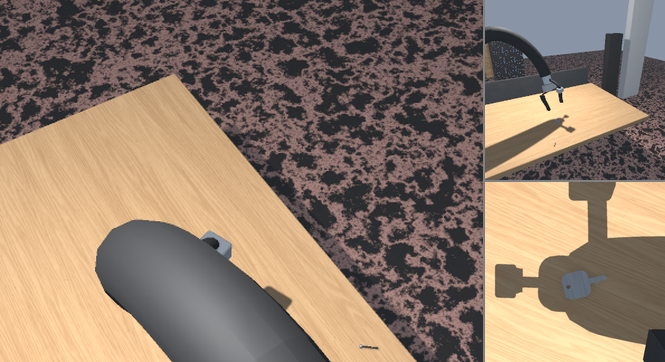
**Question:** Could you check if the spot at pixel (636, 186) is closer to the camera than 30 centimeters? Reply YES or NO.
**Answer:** YES

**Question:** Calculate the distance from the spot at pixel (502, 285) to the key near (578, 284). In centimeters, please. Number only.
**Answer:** 8.1

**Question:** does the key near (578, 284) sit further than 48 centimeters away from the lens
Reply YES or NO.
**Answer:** NO

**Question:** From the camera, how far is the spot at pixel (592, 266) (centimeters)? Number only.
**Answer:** 19.6

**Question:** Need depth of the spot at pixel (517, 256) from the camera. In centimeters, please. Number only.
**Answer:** 19.6

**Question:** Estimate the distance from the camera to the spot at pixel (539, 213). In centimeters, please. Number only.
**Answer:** 19.4

